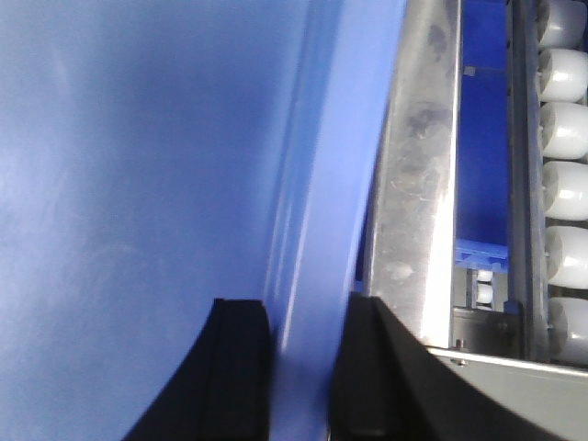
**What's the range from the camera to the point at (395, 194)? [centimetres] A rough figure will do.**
22

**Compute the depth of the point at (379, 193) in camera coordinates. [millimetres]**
219

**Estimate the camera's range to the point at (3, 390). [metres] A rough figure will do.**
0.16

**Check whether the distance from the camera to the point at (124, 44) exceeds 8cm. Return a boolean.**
true

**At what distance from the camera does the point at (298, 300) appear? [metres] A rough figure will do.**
0.10

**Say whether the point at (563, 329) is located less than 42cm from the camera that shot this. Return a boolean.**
true

